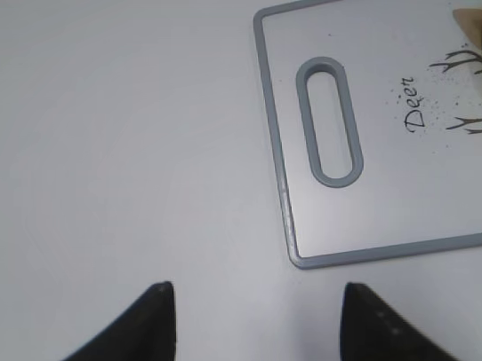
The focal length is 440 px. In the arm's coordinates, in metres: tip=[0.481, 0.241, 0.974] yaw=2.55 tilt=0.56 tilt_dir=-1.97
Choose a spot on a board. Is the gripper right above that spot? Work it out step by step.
Board: at (390, 176)
Going straight down, the gripper lands at: (285, 294)
Gap right in the image ≈ 0.080 m
Gap up in the image ≈ 0.090 m
Image right, in the arm's axes = (cos(yaw), sin(yaw)) = (cos(2.55), sin(2.55)) = (-0.830, 0.558)
Image up, in the arm's axes = (-sin(yaw), cos(yaw)) = (-0.558, -0.830)
Move = gap right × image right + gap up × image up = 0.080 × (-0.830, 0.558) + 0.090 × (-0.558, -0.830) = (-0.117, -0.030) m
Target = tip + move = (0.481, 0.241) + (-0.117, -0.030) = (0.364, 0.211) m
Length of the move = √((-0.117)² + (-0.030)²) = 0.121 m
Lined up (within 0.02 m)? 0.121 ≥ 0.02, so no
